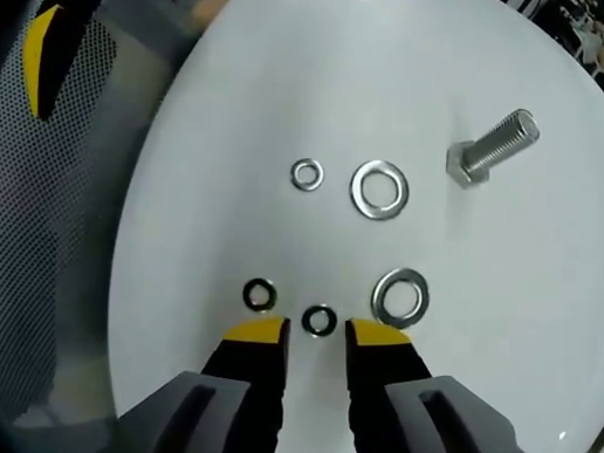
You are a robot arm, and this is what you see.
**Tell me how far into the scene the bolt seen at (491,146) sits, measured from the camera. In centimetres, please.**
The camera is 10.1 cm from the bolt seen at (491,146).

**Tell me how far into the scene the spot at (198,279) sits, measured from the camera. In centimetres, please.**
The camera is 13.6 cm from the spot at (198,279).

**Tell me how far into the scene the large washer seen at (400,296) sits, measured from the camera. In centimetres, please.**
The camera is 13.1 cm from the large washer seen at (400,296).

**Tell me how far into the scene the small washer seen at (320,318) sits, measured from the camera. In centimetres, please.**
The camera is 13.1 cm from the small washer seen at (320,318).

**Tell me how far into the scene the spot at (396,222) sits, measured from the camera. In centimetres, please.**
The camera is 13.7 cm from the spot at (396,222).

